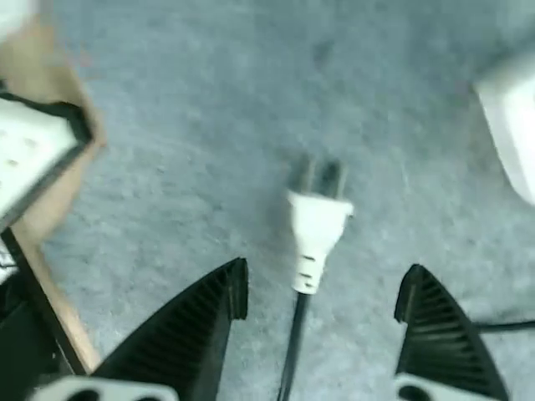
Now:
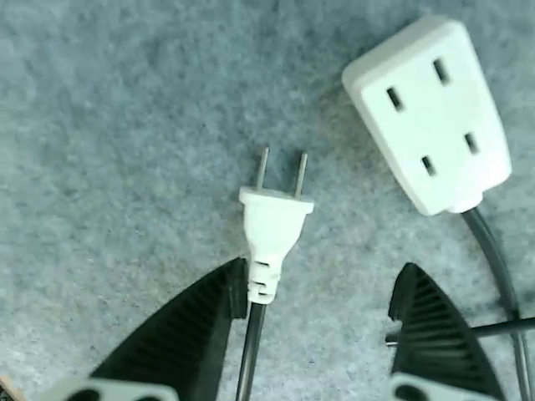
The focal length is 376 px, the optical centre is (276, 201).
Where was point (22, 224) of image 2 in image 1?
[161, 204]
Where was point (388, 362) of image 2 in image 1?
hidden
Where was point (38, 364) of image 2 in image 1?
hidden
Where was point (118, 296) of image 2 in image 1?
hidden
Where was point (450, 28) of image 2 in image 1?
out of view
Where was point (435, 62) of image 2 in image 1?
out of view
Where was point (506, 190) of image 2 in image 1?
out of view
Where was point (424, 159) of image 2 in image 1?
out of view
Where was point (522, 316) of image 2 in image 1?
out of view
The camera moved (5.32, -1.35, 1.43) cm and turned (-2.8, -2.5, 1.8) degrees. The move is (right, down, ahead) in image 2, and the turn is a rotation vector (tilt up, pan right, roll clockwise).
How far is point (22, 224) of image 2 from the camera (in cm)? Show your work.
Same point in image 1: (161, 204)
Lens distortion: small
With the camera's turn undone = (161, 204) rotated by (2.8, 2.5, -1.8) degrees = (179, 189)
Parallax in x = 179 - 22 = 157 px
Pixels from centre = 179 - 276 = -97 px
Depth = (focal length * move right - pixels from centre * move ahead) / parallax = (376 * 5.32 - (-97) * 1.43) / 157 = (2000.32 - (-138.71)) / 157 = 2139.03 / 157 = 13.6 cm
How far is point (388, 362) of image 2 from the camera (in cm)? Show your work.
Same point in image 1: hidden, so can't triangulate
Estimated depth ≈ 16.3 cm
